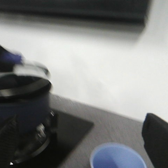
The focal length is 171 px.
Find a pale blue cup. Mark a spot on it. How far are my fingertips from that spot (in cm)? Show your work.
Where the fingertips would meet: pixel (83, 126), depth ≈ 11.7 cm
Pale blue cup: pixel (118, 157), depth ≈ 29.9 cm
Forward = object depth - fingertip depth = 29.9 - 11.7 = 18.2 cm
Right of the fingertips ≈ 6.1 cm
Down from the fingertips ≈ 10.2 cm
Distance = sqrt(forward^2 + right^2 + down^2) = sqrt(18.2^2 + 6.1^2 + 10.2^2) = 21.7 cm
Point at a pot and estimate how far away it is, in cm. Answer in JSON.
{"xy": [15, 101], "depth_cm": 33.2}
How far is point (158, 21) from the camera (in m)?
0.461
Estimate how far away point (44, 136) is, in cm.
44.4
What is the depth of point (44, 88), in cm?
38.7
